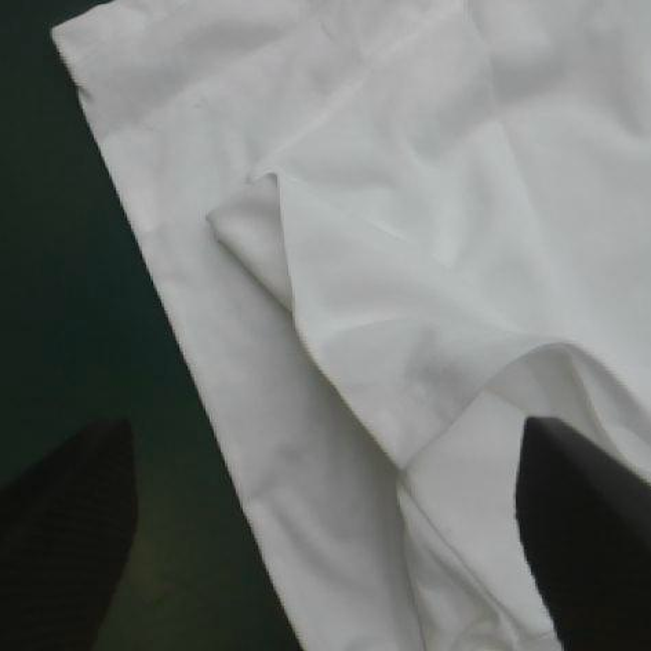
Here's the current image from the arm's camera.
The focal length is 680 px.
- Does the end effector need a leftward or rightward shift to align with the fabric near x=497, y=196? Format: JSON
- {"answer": "right"}
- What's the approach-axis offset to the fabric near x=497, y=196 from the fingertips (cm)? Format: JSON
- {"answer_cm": 17.1}
